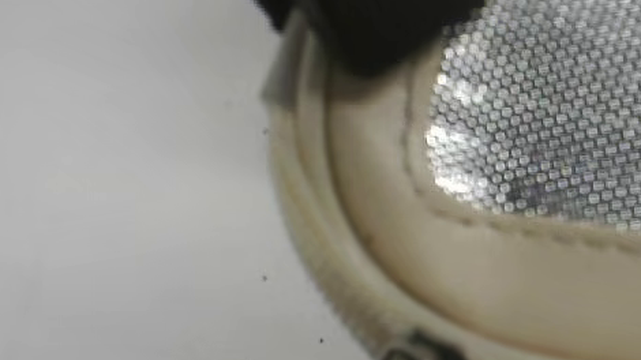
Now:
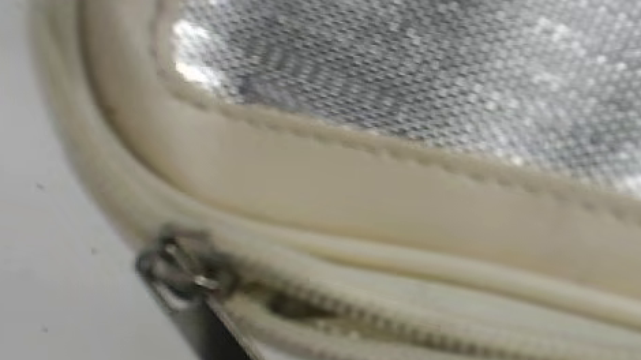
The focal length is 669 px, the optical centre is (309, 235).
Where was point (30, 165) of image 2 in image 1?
[254, 253]
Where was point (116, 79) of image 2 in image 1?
[376, 207]
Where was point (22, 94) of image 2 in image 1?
[243, 186]
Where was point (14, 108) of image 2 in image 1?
[236, 200]
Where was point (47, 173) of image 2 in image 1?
[269, 260]
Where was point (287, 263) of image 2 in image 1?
out of view
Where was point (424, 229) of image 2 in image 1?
out of view
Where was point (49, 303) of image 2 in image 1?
out of view
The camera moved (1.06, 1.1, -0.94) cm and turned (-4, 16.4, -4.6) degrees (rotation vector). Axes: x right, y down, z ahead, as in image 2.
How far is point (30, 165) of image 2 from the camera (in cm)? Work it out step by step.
In image 1: (254, 253)
Lens distortion: small
With the camera's turn undone = (254, 253) rotated by (4, -16.4, 4.6) degrees = (51, 193)
Disparity in y = 193 − 165 = 28 px
Pixels from centre = 193 − 235 = -42 px
Depth = (focal length × move down − pixels from centre × move ahead) / disparity = (669 × 1.1 − (-42) × (-0.94)) / 28 = (735.9 − 39.48) / 28 = 696.42 / 28 = 24.9 cm
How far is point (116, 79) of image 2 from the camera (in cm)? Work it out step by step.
In image 1: (376, 207)
Lens distortion: small
With the camera's turn undone = (376, 207) rotated by (4, -16.4, 4.6) degrees = (187, 157)
Disparity in y = 157 − 79 = 78 px
Pixels from centre = 157 − 235 = -78 px
Depth = (focal length × move down − pixels from centre × move ahead) / disparity = (669 × 1.1 − (-78) × (-0.94)) / 78 = (735.9 − 73.32) / 78 = 662.58 / 78 = 8.5 cm
